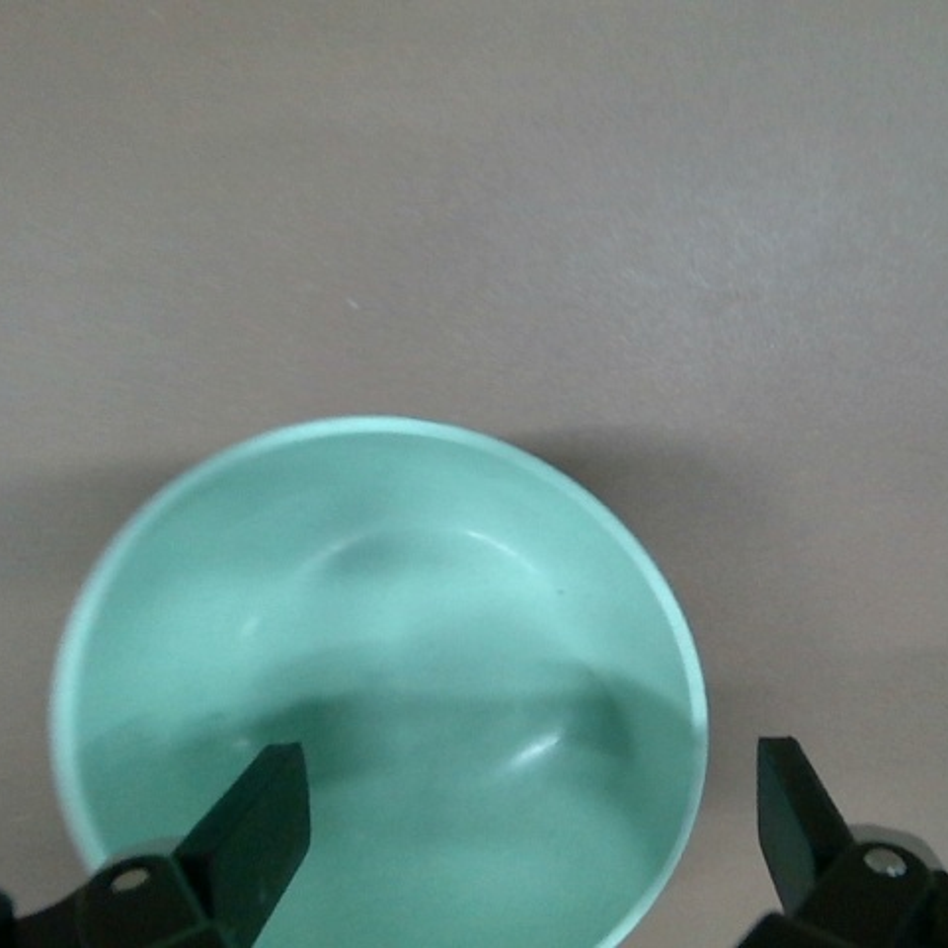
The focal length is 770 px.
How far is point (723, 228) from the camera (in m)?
0.19
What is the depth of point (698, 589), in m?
0.20
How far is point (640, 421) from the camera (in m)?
0.20
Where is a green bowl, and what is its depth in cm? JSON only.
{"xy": [382, 652], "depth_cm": 19.9}
